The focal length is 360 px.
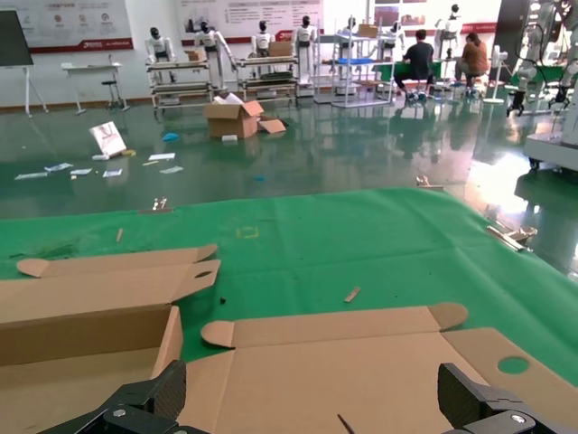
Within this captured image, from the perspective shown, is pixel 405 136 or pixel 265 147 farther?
pixel 405 136

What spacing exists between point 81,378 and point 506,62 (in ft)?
23.820

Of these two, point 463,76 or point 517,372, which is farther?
point 463,76

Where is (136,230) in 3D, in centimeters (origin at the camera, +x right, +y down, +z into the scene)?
(-29.2, 2.1, 66.9)

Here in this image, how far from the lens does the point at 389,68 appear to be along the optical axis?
5803mm

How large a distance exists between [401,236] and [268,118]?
4.336 m

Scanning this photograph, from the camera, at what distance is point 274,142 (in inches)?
166.11

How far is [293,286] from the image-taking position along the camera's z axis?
0.496m

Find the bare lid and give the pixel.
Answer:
[361, 363]

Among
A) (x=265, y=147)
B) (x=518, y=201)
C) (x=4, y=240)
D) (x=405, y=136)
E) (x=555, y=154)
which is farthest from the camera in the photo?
(x=405, y=136)

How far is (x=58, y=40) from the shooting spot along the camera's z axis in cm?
550.2

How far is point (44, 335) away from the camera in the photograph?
37.8 cm

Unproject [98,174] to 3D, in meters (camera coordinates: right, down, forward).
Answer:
(-1.837, -0.424, 3.364)

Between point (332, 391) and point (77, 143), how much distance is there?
497.3 centimetres

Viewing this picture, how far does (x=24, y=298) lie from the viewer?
44.5cm

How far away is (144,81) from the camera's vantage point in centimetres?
594.5

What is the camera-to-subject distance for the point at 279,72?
6116 mm

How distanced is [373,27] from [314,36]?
1.021 meters
